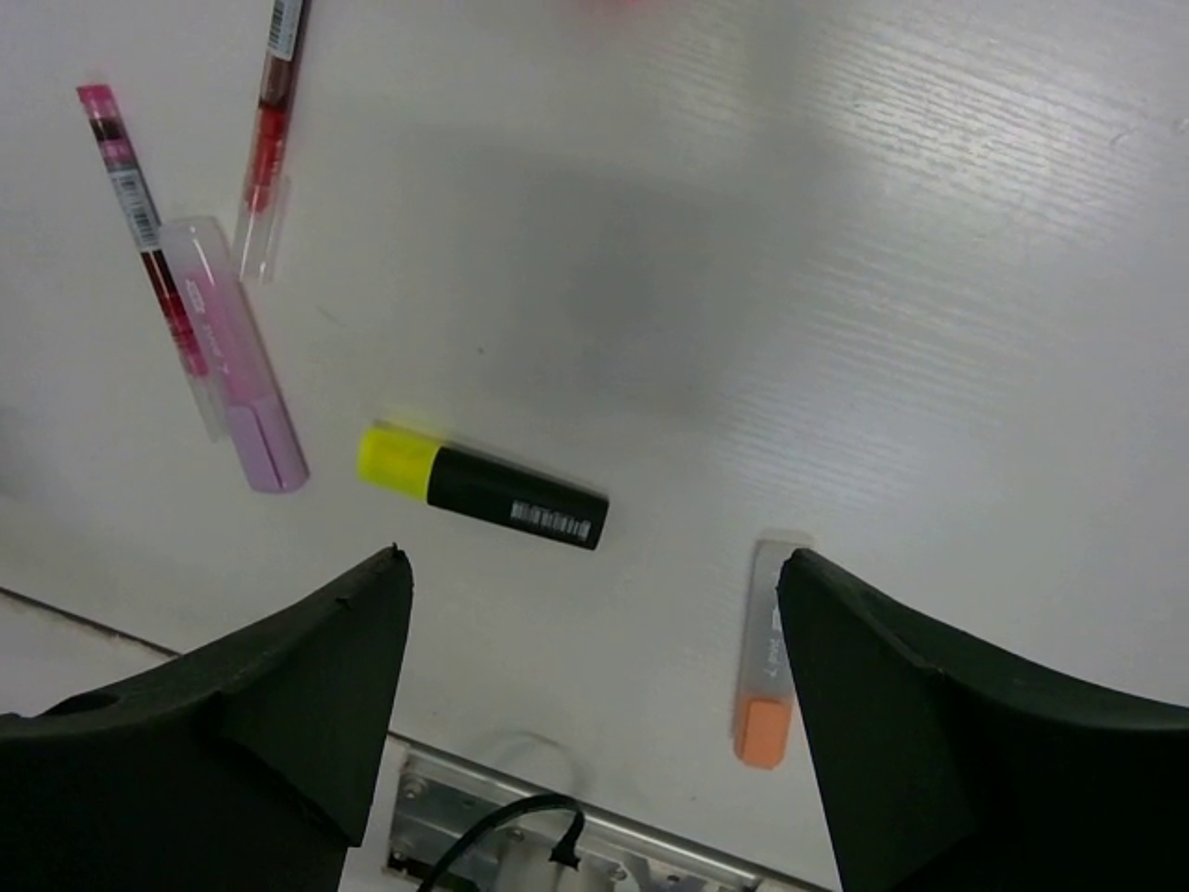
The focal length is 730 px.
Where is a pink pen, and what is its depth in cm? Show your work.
Pixel: (192, 242)
Edge pixels: (185, 221), (283, 491)
Size in pixels = sqrt((283 - 185)^2 + (491 - 221)^2) = 287 px
True size ≈ 11.5 cm
Depth = focal length * true size / size in pixels = 730 * 11.5 / 287 = 29.3 cm
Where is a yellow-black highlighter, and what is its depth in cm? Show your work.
Pixel: (459, 482)
Edge pixels: (360, 446), (601, 530)
Size in pixels = sqrt((601 - 360)^2 + (530 - 446)^2) = 255 px
True size ≈ 10.5 cm
Depth = focal length * true size / size in pixels = 730 * 10.5 / 255 = 30.1 cm
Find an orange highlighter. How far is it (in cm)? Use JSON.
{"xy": [766, 695], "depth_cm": 32.0}
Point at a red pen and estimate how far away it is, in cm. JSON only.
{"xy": [287, 32], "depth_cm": 23.6}
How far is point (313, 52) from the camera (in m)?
0.24
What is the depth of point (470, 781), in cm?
40.1
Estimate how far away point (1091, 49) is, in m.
0.20
